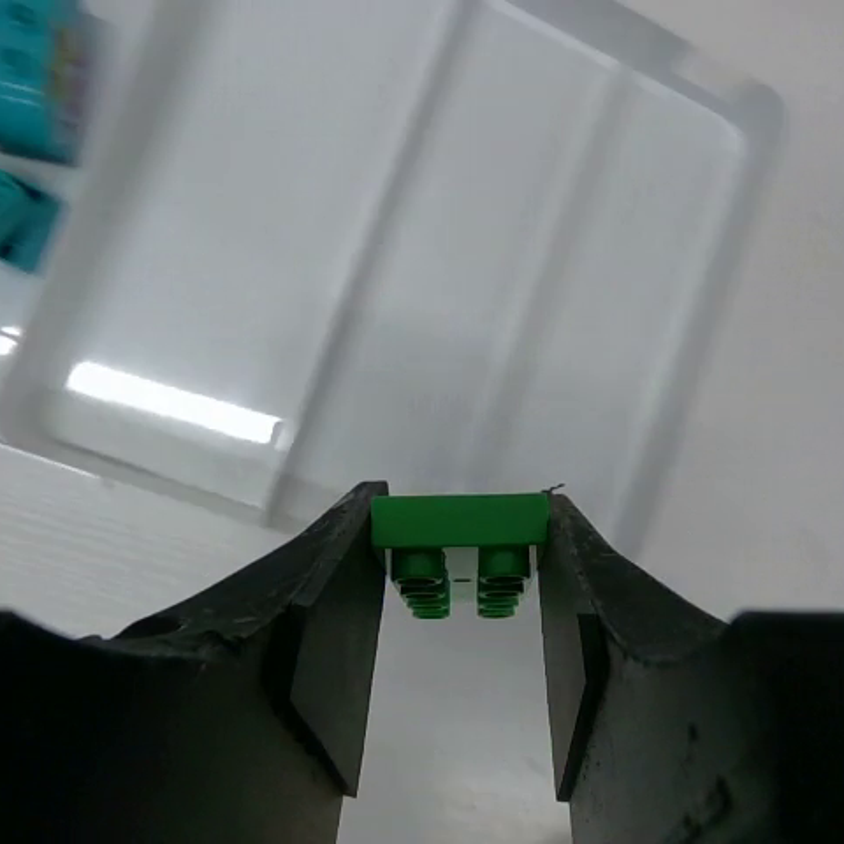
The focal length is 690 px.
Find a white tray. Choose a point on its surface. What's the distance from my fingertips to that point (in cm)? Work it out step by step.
Where the fingertips would meet: at (462, 505), depth ~ 14.9 cm
White tray: at (414, 245), depth ~ 31.5 cm
Ahead = object depth - fingertip depth = 31.5 - 14.9 = 16.6 cm
Right of the fingertips ~ -2.9 cm
Down from the fingertips ~ -10.0 cm
Distance = sqrt(ahead**2 + right**2 + down**2) = sqrt(16.6**2 + (-2.9)**2 + (-10.0)**2) = 19.6 cm
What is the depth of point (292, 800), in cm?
8.0
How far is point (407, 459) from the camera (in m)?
0.316
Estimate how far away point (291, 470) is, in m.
0.304
